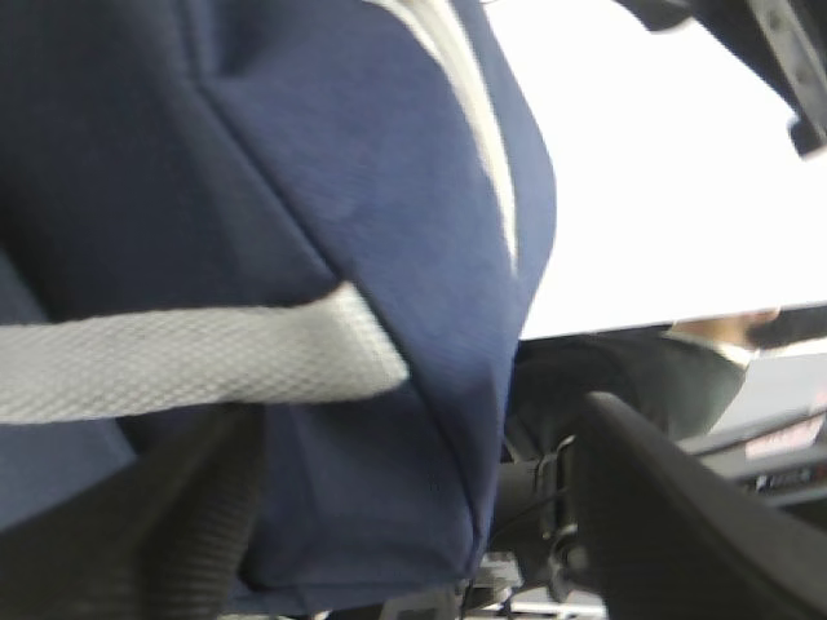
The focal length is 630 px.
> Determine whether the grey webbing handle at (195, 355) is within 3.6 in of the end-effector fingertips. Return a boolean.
true
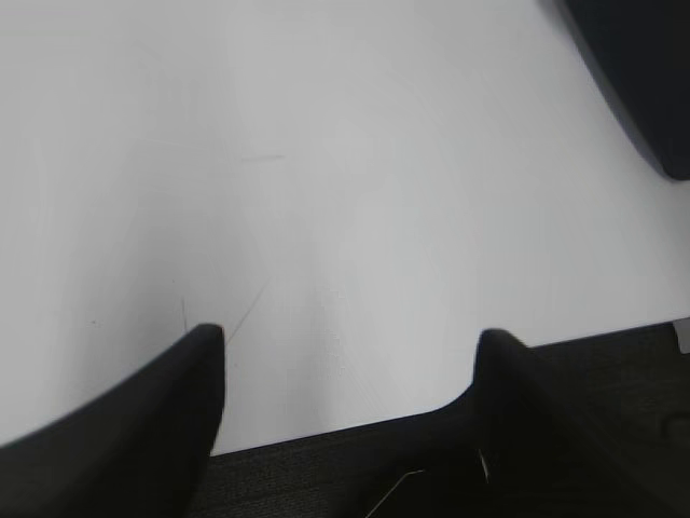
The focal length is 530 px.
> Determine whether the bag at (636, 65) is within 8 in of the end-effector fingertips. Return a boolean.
false
